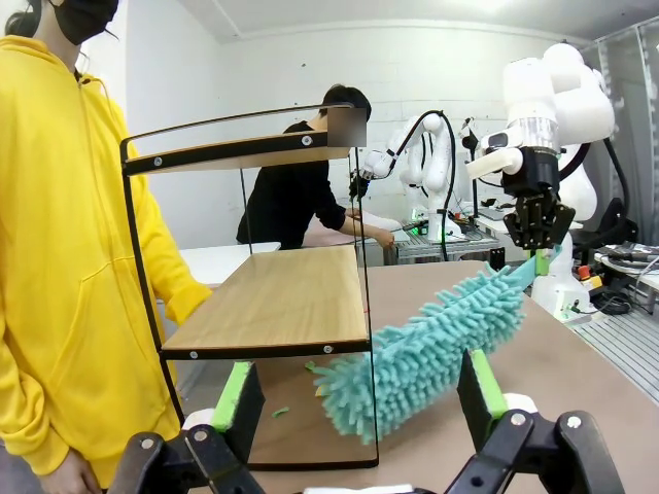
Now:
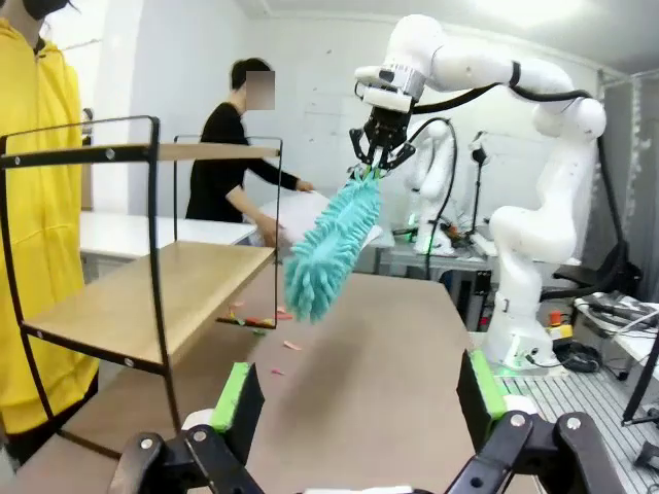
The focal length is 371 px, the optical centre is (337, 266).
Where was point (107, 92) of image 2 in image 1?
hidden
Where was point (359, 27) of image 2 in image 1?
[328, 36]
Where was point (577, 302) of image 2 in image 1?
[596, 256]
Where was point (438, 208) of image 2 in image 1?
[444, 197]
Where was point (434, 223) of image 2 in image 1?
[442, 212]
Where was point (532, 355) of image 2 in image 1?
[576, 306]
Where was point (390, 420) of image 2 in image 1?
[503, 369]
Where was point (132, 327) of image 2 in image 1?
[293, 321]
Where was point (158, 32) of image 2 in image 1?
[142, 67]
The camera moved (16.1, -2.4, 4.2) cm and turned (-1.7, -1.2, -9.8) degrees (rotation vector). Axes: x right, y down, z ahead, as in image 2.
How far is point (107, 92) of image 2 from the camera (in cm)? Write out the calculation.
Same point in image 1: hidden, so can't triangulate
Estimated depth ≈ 158.7 cm
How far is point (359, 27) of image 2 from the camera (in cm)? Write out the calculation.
Same point in image 1: (328, 36)
Lens distortion: too large to triangulate
Estimated depth ≈ 309.2 cm
